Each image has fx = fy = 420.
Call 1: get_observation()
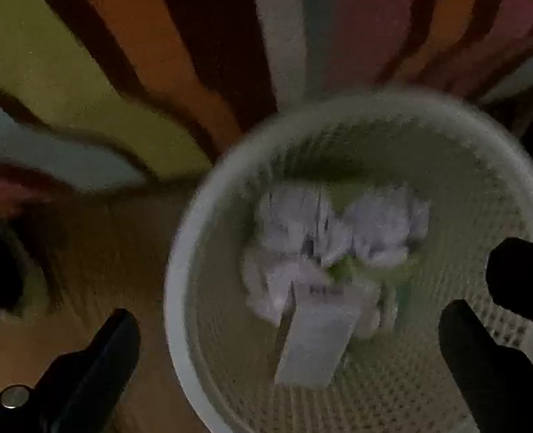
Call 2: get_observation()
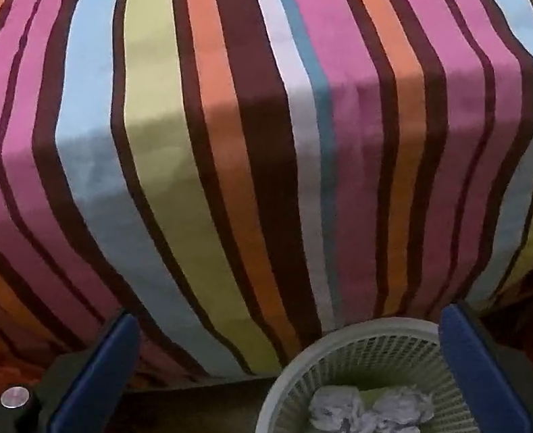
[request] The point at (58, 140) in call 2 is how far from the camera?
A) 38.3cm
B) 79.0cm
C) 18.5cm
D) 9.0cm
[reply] C)
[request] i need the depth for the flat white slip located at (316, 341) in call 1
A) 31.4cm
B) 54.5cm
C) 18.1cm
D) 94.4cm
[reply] A)
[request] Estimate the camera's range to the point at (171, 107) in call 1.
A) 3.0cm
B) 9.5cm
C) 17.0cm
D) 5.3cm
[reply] C)
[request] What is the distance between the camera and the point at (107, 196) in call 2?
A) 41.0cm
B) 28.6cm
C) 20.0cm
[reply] C)
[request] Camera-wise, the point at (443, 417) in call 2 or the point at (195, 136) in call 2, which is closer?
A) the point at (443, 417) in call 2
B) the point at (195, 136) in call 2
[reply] B)
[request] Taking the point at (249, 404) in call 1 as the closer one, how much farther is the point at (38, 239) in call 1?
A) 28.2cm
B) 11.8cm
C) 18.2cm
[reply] C)
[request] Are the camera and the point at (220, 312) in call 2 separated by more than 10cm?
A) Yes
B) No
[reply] A)
